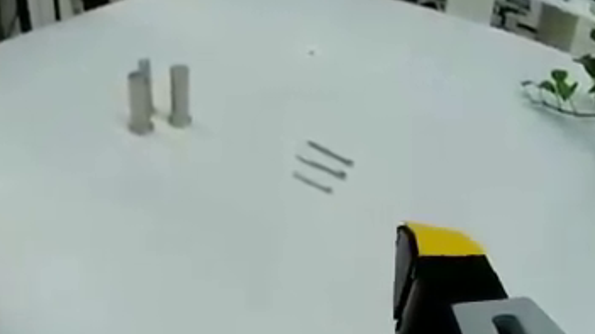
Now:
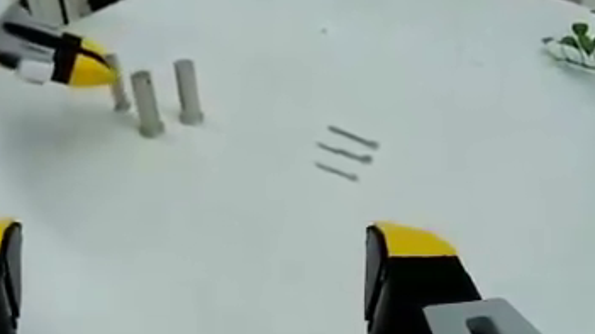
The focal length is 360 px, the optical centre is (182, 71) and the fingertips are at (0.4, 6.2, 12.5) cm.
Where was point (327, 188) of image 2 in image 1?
[303, 199]
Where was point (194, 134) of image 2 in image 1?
[181, 136]
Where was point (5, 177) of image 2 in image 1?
out of view
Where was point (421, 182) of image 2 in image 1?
[391, 200]
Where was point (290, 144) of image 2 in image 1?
[271, 155]
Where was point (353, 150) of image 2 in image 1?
[329, 165]
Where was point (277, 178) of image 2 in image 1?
[257, 185]
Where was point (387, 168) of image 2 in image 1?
[361, 184]
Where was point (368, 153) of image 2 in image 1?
[343, 169]
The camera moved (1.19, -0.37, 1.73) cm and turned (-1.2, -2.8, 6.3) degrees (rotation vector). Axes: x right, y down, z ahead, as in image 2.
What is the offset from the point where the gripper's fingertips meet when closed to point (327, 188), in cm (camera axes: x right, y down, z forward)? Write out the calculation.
In image 1: (303, 199)
Lens distortion: too large to triangulate
Estimated depth ≈ 25.6 cm
Right of the camera ≈ 11.3 cm
Down from the camera ≈ 9.2 cm
From the fingertips = (right, down, depth) − fingertips = (11.3, 9.2, 25.6) − (0.4, 6.2, 12.5) = (10.9, 3.0, 13.1) cm
Would closing now pinch that exact spot? no
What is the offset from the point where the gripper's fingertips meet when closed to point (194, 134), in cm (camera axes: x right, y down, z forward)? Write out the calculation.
In image 1: (181, 136)
Lens distortion: too large to triangulate
Estimated depth ≈ 34.6 cm
Right of the camera = (x − centre x) × depth ÷ focal length = (194 − 182) × 34.6 ÷ 360 = 1.2 cm
Down from the camera = (y − centre y) × depth ÷ focal length = (134 − 71) × 34.6 ÷ 360 = 6.1 cm
From the fingertips = (right, down, depth) − fingertips = (1.2, 6.1, 34.6) − (0.4, 6.2, 12.5) = (0.8, -0.1, 22.1) cm
Would closing now pinch that exact spot? no
